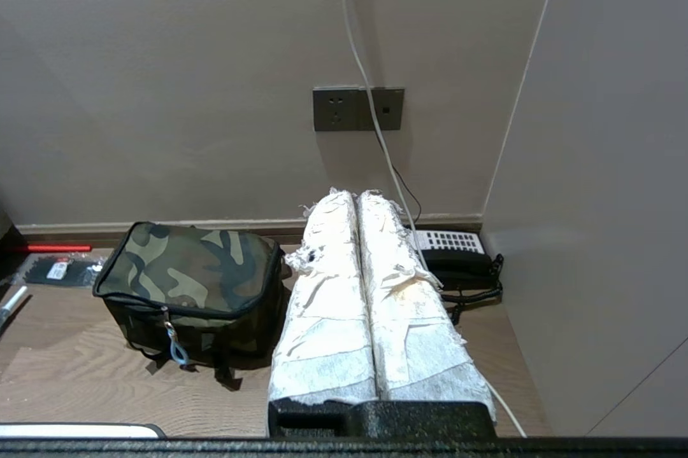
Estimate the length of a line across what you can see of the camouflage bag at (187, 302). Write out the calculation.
True size ≈ 25.6 cm
Edge pixels: (170, 356), (211, 230)
Size in the image = √((211 - 170)² + (356 - 230)²) = 133 px
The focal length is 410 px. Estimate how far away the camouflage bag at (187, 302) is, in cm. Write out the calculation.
Depth = focal length · true size / size in the image = 410 · 25.6 / 133 = 78.9 cm
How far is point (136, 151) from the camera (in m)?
0.879
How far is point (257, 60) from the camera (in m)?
0.745
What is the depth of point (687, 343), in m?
0.430
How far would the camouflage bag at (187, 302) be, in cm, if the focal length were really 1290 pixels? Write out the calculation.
Depth = focal length · true size / size in the image = 1290 · 25.6 / 133 = 248.3 cm
